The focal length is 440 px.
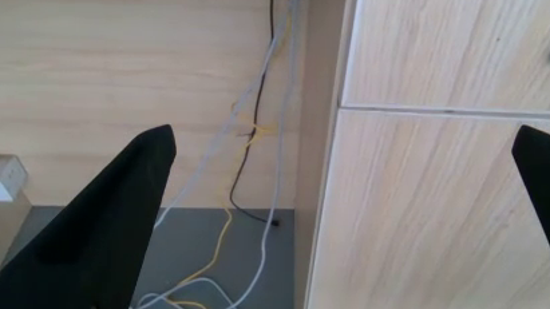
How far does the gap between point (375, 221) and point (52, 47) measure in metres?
0.756

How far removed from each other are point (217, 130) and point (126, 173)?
37.35 inches

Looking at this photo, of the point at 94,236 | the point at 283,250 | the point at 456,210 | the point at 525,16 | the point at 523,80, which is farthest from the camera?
the point at 283,250

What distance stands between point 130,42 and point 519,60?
753 millimetres

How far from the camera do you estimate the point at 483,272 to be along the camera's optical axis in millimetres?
530

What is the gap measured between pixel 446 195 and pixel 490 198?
46mm

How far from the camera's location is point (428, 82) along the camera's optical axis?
1.102 feet

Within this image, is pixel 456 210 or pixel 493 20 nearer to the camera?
pixel 493 20

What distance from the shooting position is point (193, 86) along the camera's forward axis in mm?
958

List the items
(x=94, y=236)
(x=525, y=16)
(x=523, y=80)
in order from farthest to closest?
(x=523, y=80), (x=525, y=16), (x=94, y=236)

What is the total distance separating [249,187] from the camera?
3.869 ft

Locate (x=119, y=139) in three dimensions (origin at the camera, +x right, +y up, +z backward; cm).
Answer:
(-36.1, 3.3, -109.0)

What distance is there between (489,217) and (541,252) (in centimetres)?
10.7

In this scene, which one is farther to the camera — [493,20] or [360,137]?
[360,137]

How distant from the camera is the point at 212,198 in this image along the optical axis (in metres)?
1.229

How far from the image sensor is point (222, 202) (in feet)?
4.071

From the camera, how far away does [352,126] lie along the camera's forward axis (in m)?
0.374

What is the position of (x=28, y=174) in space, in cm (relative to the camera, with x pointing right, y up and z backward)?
(-62.3, -5.3, -119.9)

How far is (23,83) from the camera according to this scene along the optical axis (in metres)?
0.987

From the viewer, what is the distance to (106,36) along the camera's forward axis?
88.9cm

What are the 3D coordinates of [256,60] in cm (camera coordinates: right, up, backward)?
(-3.3, 18.5, -90.0)

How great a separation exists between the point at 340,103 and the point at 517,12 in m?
0.142
